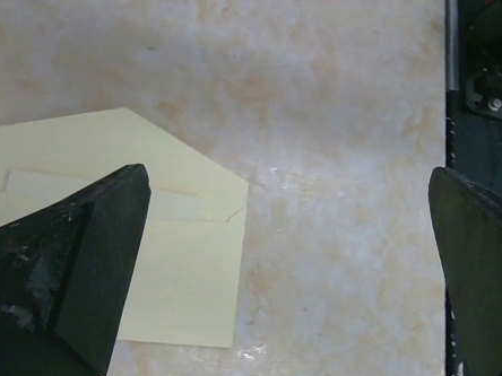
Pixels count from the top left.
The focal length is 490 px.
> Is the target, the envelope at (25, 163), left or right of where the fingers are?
left
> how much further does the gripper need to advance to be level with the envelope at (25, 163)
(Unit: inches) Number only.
4.9
